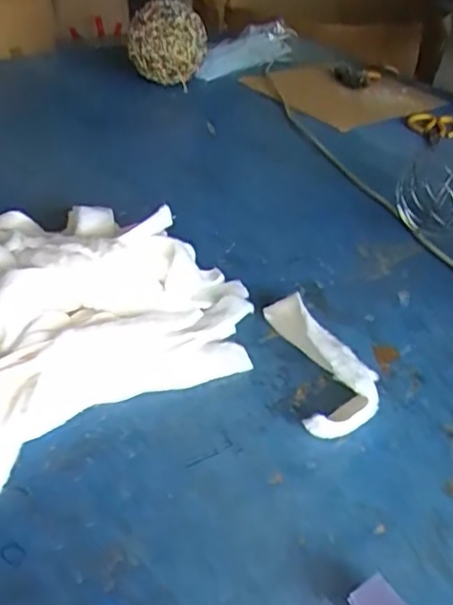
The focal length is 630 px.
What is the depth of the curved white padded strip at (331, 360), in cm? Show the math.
Edges: (297, 291), (348, 433)
True span ≈ 14.0 cm
Apparent span = √((348 − 297)² + (433 − 291)²) = 151 px
Depth = focal length × true span / apparent span = 630 × 14.0 / 151 = 58.4 cm
